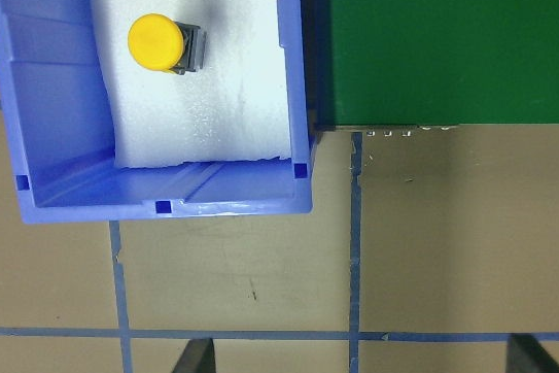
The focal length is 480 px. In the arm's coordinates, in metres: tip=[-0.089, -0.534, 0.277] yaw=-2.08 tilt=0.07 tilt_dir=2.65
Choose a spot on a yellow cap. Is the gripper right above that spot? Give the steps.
Yellow cap: at (155, 40)
Spot straight below the gripper: (334, 180)
Offset right in the image ~ -0.120 m
Offset up in the image ~ 0.119 m
Image right, in the arm's axes = (cos(yaw), sin(yaw)) = (cos(-2.08), sin(-2.08)) = (-0.487, -0.873)
Image up, in the arm's axes = (-sin(yaw), cos(yaw)) = (0.873, -0.487)
Move = offset right * image right + offset up * image up = -0.120 * (-0.487, -0.873) + 0.119 * (0.873, -0.487) = (0.162, 0.047) m
Goal = tip + move = (-0.089, -0.534) + (0.162, 0.047) = (0.073, -0.487) m
Length of the move = sqrt(0.162**2 + 0.047**2) = 0.169 m
Lined up (within 0.02 m)? 0.169 >= 0.02, so no
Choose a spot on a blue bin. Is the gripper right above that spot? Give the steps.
Blue bin: at (55, 102)
Spot straight below the gripper: (334, 180)
Offset right in the image ~ -0.198 m
Offset up in the image ~ 0.080 m
Image right, in the arm's axes = (cos(yaw), sin(yaw)) = (cos(-2.08), sin(-2.08)) = (-0.487, -0.873)
Image up, in the arm's axes = (-sin(yaw), cos(yaw)) = (0.873, -0.487)
Move = offset right * image right + offset up * image up = -0.198 * (-0.487, -0.873) + 0.080 * (0.873, -0.487) = (0.166, 0.134) m
Goal = tip + move = (-0.089, -0.534) + (0.166, 0.134) = (0.077, -0.400) m
Length of the move = sqrt(0.166**2 + 0.134**2) = 0.213 m
Lined up (within 0.02 m)? 0.213 >= 0.02, so no
